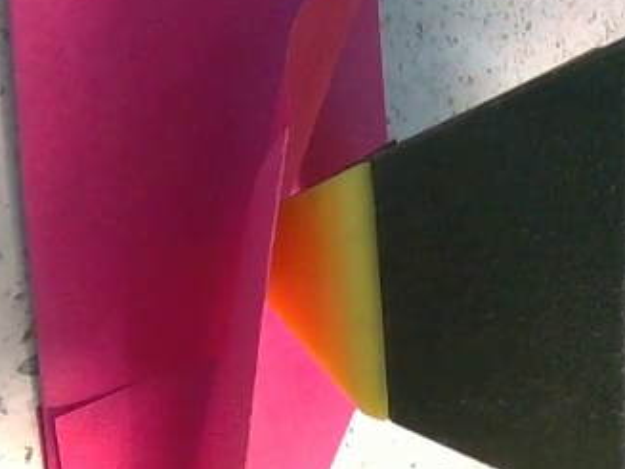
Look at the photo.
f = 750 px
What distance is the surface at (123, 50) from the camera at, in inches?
~5.2 inches.
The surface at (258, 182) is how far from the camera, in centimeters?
~14.8 centimeters.
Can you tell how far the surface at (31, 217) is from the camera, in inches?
~4.7 inches.
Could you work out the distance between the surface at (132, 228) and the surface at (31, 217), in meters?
~0.019 meters.
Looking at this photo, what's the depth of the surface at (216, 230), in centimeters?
~14.6 centimeters.
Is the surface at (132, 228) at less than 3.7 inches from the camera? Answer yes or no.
No.
